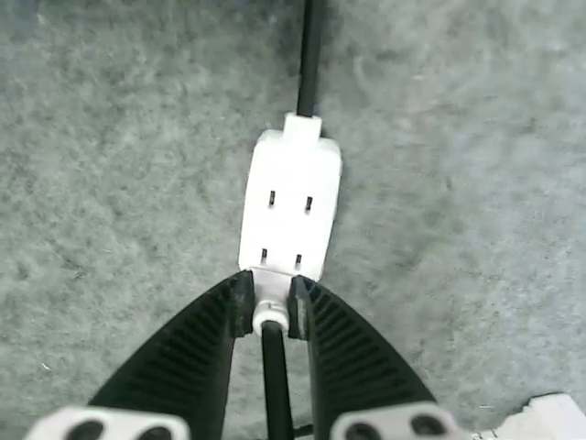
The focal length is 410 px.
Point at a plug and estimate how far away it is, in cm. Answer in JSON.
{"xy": [272, 311], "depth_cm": 11.7}
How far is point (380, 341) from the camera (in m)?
0.10
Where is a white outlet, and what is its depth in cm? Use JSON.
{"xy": [291, 206], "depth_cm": 13.9}
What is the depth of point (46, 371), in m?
0.18
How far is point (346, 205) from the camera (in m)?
0.15
